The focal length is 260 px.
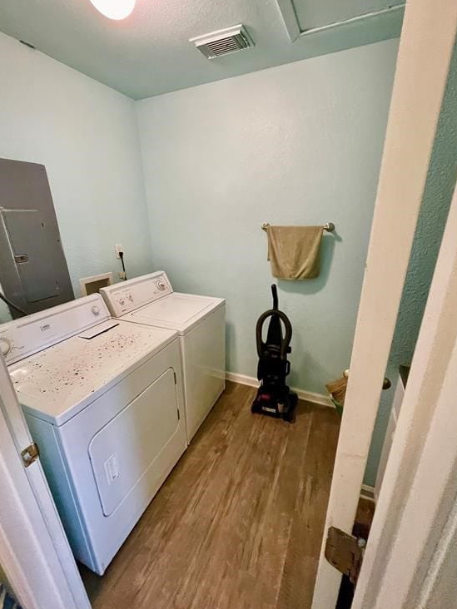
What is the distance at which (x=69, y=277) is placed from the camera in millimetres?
1833

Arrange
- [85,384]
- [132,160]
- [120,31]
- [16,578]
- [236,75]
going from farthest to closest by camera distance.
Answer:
1. [132,160]
2. [236,75]
3. [120,31]
4. [85,384]
5. [16,578]

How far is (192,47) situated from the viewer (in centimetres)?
152

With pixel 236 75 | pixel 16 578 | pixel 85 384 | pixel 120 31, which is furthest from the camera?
pixel 236 75

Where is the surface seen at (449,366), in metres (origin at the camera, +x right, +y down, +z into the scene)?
(0.29, 0.08, 0.35)

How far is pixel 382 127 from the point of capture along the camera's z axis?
1628mm

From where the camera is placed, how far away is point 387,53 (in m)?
1.52

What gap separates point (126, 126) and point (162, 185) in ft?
1.72

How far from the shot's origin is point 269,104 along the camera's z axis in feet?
6.02

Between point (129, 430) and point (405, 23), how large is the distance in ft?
5.05

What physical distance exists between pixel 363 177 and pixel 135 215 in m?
1.85

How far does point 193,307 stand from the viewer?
6.64ft

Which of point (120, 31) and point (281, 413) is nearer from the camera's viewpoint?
point (120, 31)

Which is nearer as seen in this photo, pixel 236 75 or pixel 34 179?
pixel 34 179

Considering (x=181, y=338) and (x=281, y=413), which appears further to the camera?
(x=281, y=413)

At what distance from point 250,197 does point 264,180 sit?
16 cm

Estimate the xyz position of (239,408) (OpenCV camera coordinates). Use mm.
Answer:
(91, 888, 2266)

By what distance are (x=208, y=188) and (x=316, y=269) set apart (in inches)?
44.0

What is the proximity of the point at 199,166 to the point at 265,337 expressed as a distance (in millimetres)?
1561

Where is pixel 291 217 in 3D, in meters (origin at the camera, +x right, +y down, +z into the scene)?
(0.49, -0.67, 2.00)

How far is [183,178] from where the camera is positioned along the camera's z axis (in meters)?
2.24

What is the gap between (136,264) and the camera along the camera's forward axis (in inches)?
94.8

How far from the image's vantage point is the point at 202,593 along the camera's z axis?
3.84 ft
